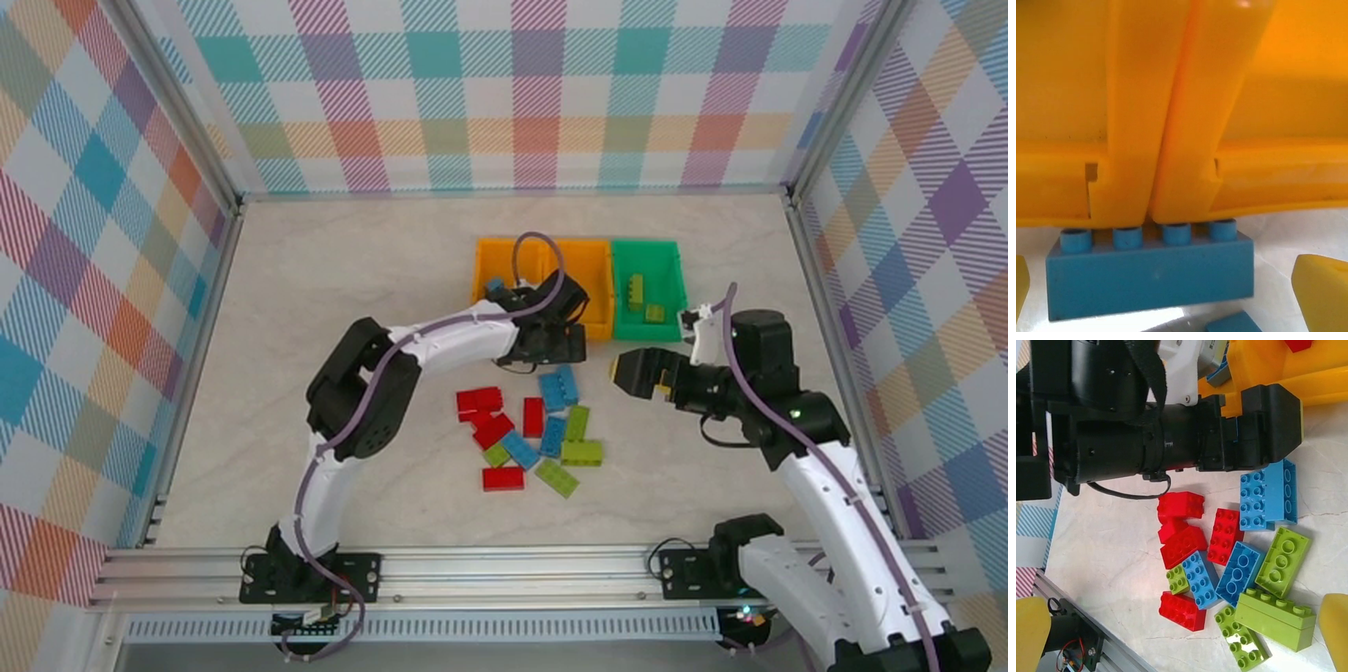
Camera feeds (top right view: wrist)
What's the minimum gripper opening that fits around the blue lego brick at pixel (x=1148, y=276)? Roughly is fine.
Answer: Best guess: 3 cm.
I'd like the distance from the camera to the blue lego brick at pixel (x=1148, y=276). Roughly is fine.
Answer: Around 8 cm.
